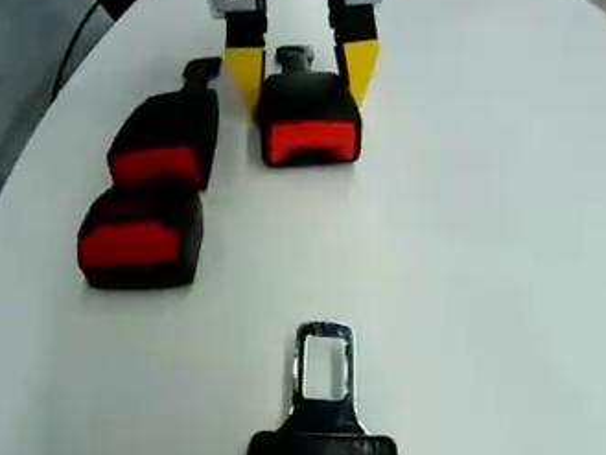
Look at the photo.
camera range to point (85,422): 126mm
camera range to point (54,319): 156mm
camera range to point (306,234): 186mm
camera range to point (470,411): 133mm
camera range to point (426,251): 182mm
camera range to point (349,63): 220mm
